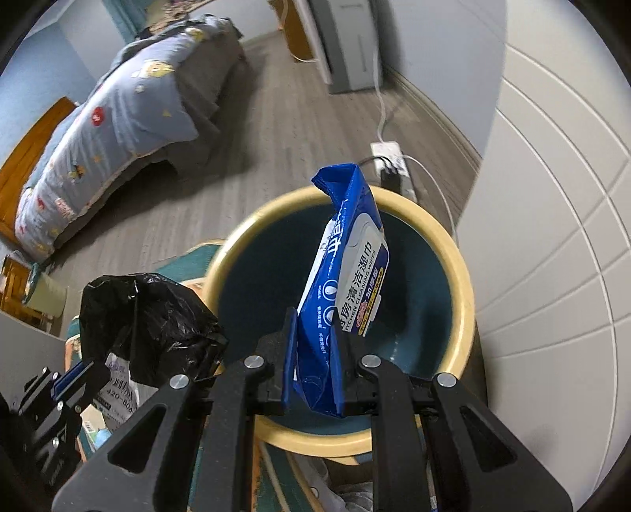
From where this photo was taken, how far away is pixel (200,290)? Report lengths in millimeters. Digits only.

268

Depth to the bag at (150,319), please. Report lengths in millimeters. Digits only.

124

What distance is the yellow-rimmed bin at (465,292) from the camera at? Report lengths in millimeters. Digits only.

171

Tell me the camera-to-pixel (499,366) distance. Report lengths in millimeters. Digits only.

277

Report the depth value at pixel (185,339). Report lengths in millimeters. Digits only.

128

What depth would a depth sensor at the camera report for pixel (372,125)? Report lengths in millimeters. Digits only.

691

